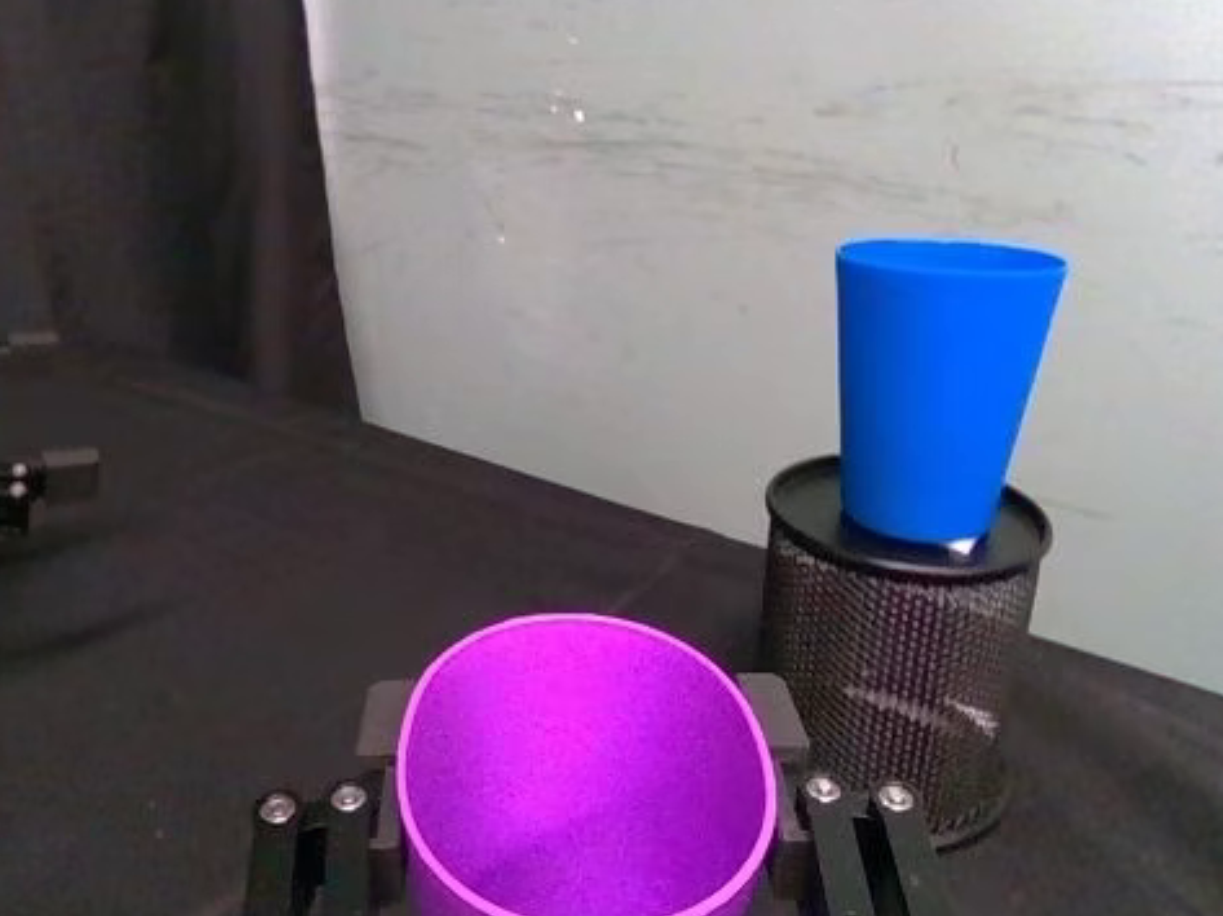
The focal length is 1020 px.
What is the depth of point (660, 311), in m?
0.832
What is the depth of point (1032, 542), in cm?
29.9
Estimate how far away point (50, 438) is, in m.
0.645
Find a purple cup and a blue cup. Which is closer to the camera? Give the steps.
Purple cup: at (588, 769), depth ≈ 16.9 cm
Blue cup: at (945, 319), depth ≈ 27.1 cm
Compare the depths: 16.9 < 27.1
Answer: purple cup
